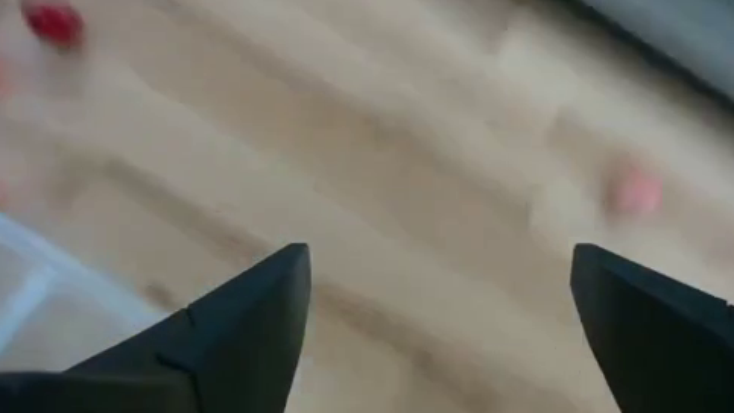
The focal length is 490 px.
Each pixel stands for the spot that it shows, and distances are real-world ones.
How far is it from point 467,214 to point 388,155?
59mm

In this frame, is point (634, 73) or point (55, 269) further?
point (634, 73)

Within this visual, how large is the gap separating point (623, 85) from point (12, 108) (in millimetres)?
371

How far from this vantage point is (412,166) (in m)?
0.296

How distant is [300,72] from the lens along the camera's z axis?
301mm

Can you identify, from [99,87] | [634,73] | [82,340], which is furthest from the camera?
[634,73]

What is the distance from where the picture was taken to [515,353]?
280 mm

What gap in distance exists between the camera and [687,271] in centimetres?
29.9

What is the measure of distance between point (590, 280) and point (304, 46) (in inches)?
9.90

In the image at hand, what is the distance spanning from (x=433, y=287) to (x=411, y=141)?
0.288 ft

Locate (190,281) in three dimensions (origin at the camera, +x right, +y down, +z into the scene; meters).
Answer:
(-0.093, 0.039, 0.273)

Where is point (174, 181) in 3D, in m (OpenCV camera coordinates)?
(-0.106, -0.014, 0.282)

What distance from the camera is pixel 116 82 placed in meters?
0.290

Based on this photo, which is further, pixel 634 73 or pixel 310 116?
pixel 634 73

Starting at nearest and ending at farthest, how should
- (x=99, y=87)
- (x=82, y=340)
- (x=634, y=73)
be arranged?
1. (x=82, y=340)
2. (x=99, y=87)
3. (x=634, y=73)

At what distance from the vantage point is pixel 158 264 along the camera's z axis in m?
0.273

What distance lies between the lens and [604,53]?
12.75 inches

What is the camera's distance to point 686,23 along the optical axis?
333mm

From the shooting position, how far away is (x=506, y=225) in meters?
0.294

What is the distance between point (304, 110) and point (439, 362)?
165 millimetres

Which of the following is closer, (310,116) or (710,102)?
(310,116)

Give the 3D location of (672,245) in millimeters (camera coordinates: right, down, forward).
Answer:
(196, 25, 302)
